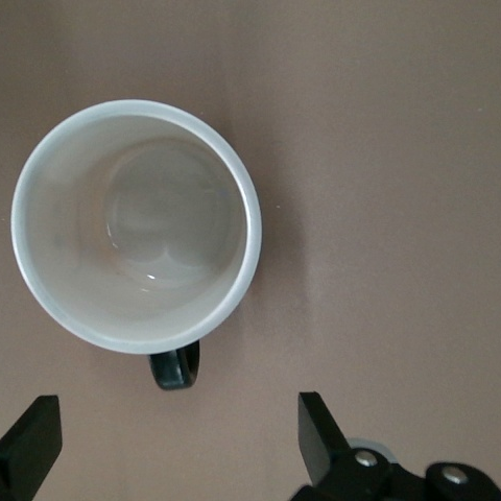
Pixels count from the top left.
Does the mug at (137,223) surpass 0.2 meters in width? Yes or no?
No
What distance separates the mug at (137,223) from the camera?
About 0.235 meters
